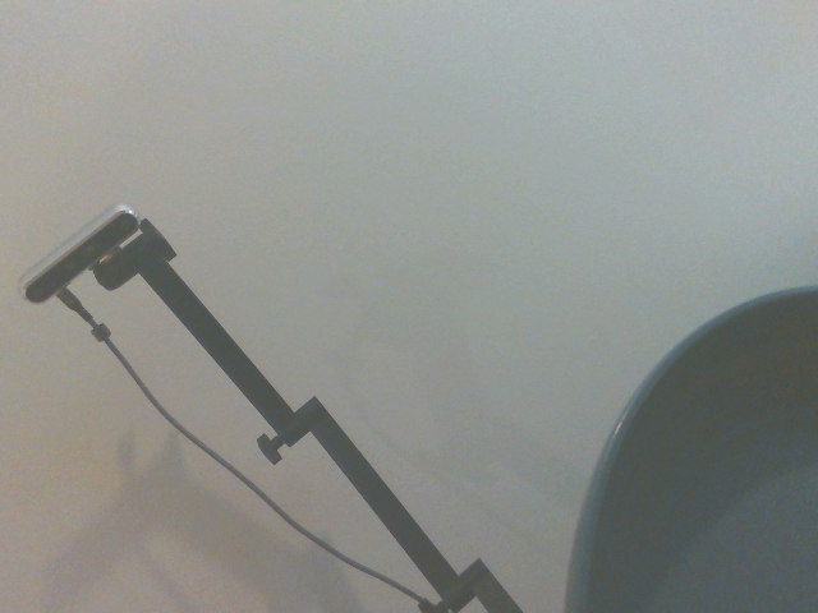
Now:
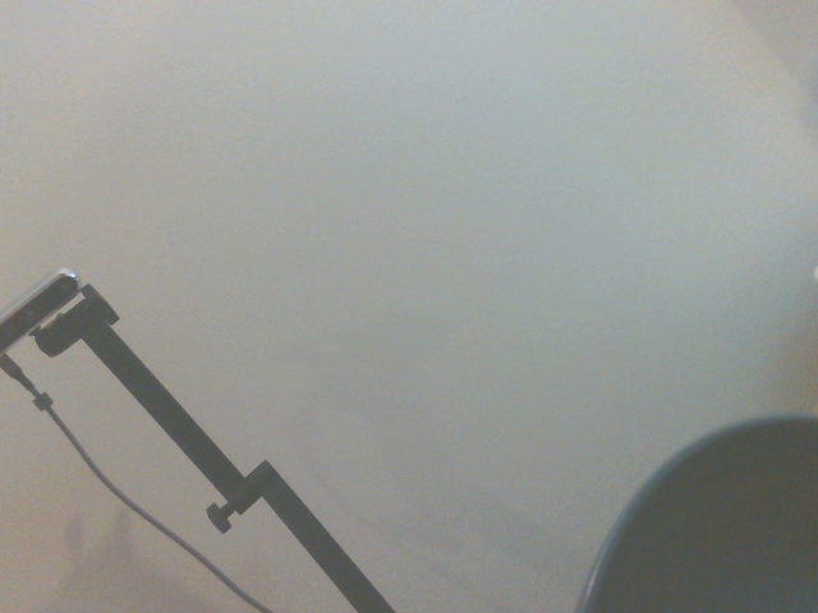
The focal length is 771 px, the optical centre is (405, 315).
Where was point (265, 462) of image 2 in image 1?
[314, 399]
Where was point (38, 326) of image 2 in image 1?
[98, 261]
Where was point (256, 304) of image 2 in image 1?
[304, 236]
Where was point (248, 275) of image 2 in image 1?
[297, 206]
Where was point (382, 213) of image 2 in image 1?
[435, 148]
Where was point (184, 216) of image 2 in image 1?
[234, 142]
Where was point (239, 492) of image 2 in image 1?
[289, 426]
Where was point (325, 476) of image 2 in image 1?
[367, 409]
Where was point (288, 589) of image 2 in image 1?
[328, 512]
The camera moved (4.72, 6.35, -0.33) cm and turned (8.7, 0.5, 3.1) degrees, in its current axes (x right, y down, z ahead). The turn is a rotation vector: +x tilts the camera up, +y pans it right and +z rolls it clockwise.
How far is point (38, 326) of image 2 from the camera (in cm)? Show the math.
Same point in image 1: (98, 261)
Lens distortion: small
With the camera's turn undone = (98, 261) rotated by (-8.7, -0.5, -3.1) degrees = (90, 395)
Parallax in y = 395 - 326 = 69 px
Pixels from centre = 395 - 315 = 80 px
Depth = (focal length * move down - pixels from centre * move ahead) / parallax = (771 * 6.35 - 80 * (-0.33)) / 69 = (4895.85 - (-26.4)) / 69 = 4922.25 / 69 = 71.3 cm
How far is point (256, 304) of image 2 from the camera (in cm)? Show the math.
Same point in image 1: (304, 236)
Lens distortion: small
With the camera's turn undone = (304, 236) rotated by (-8.7, -0.5, -3.1) degrees = (297, 359)
Parallax in y = 359 - 304 = 55 px
Pixels from centre = 359 - 315 = 44 px
Depth = (focal length * move down - pixels from centre * move ahead) / parallax = (771 * 6.35 - 44 * (-0.33)) / 55 = (4895.85 - (-14.52)) / 55 = 4910.37 / 55 = 89.3 cm
